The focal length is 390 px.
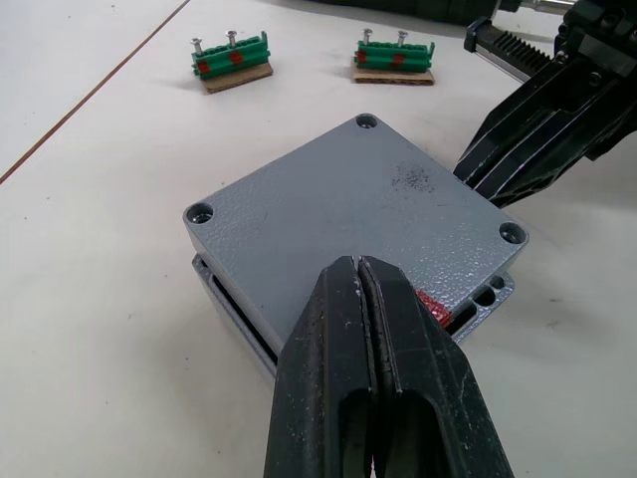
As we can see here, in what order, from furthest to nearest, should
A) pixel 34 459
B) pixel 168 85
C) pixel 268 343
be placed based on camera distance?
1. pixel 168 85
2. pixel 34 459
3. pixel 268 343

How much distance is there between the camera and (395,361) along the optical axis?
0.061 meters

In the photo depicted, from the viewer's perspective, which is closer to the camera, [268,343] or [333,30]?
[268,343]

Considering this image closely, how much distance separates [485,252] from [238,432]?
0.098m

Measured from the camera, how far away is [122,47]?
0.850ft

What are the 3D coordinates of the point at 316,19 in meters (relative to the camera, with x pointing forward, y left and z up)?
(0.284, 0.002, 0.158)

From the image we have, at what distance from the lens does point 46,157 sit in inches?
7.92

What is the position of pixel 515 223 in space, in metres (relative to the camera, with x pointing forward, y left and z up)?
(0.115, -0.058, 0.004)

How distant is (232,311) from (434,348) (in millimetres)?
65

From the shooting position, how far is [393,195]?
0.401 ft

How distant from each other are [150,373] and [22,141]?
154mm

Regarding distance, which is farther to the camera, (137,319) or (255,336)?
(137,319)

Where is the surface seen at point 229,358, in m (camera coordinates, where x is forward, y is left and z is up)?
(0.144, 0.033, -0.044)

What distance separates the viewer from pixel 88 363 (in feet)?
0.468

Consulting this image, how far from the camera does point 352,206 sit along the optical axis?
0.119m

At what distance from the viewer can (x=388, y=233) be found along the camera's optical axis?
0.374 ft

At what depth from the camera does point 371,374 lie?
0.060 m

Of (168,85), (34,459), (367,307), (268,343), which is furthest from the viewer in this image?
(168,85)

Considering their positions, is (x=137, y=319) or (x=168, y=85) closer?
(x=137, y=319)

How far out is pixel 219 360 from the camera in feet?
0.471

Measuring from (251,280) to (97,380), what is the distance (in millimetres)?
82

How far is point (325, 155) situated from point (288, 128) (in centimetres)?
9.4

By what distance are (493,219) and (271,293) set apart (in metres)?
0.069
